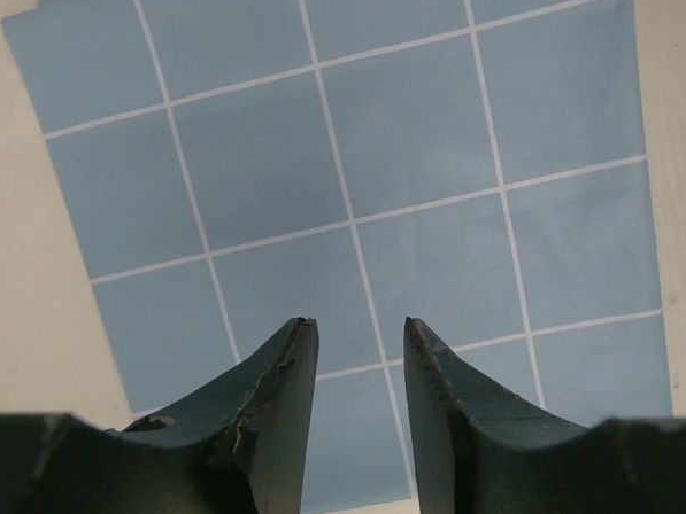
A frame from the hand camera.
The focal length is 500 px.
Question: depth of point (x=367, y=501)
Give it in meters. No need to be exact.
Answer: That's 0.29 m.

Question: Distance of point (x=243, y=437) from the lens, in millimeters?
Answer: I'd estimate 63 mm.

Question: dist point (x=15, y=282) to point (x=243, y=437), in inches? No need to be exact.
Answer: About 11 in.

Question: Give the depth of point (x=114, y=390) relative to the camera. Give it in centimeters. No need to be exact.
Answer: Close to 30 cm.

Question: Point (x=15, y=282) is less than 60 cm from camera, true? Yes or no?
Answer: Yes

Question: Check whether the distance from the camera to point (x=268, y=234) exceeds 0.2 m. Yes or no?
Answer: Yes

